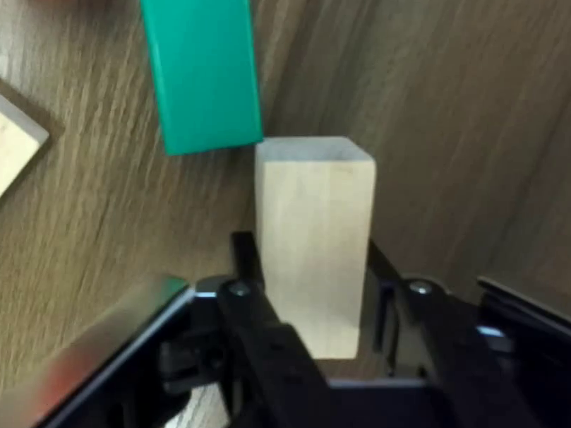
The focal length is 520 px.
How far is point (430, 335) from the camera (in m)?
0.101
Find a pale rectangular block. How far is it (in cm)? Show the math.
Pixel: (316, 235)
Edges: (257, 248), (367, 248)
Size in pixels = 367 - 257 = 110 px
Actual size ≈ 3.2 cm
Depth = focal length · actual size / size in pixels = 520 · 3.2 / 110 = 15.1 cm
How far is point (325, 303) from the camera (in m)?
0.156
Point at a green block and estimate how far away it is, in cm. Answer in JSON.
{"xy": [200, 52], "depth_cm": 14.8}
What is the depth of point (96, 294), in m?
0.202
